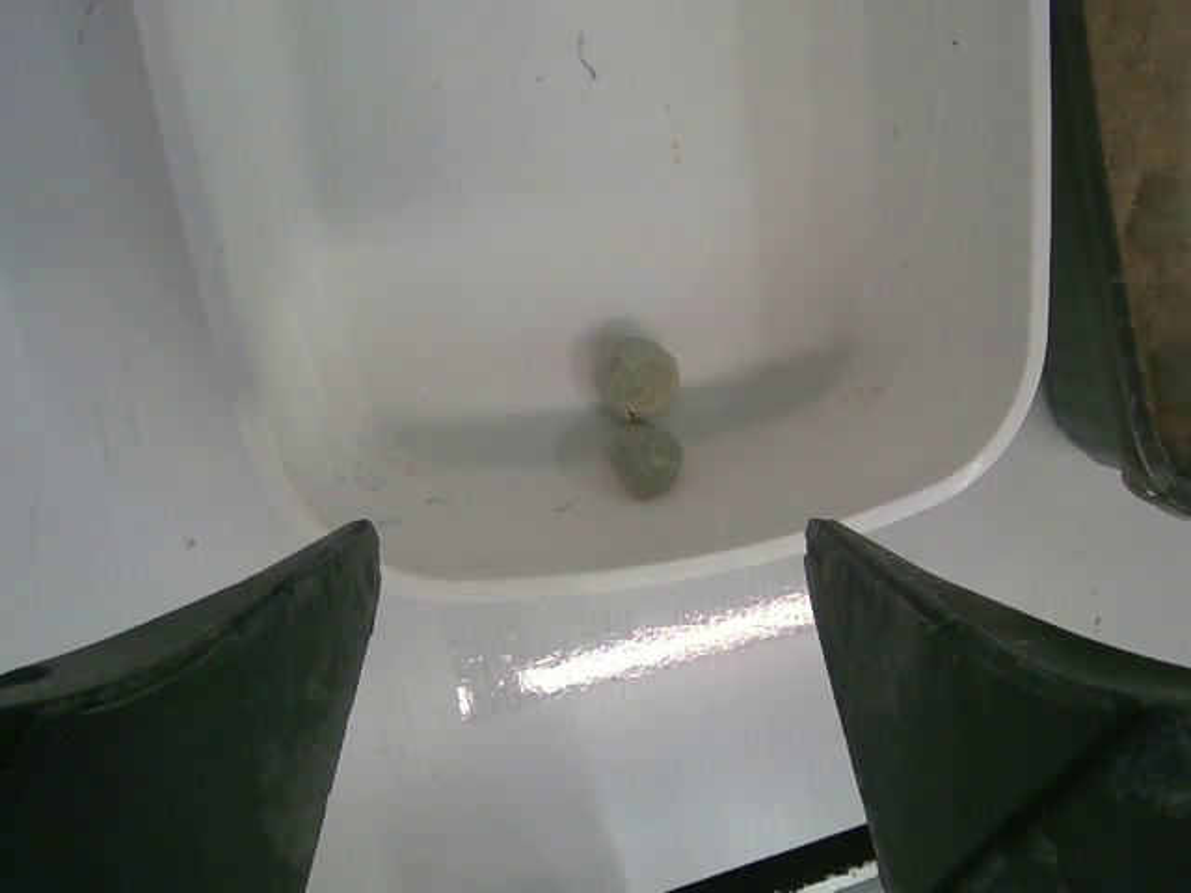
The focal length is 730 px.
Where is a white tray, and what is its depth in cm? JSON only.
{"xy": [436, 194], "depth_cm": 27.7}
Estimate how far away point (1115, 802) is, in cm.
6.1
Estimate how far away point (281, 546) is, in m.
0.281
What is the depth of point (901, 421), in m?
0.298
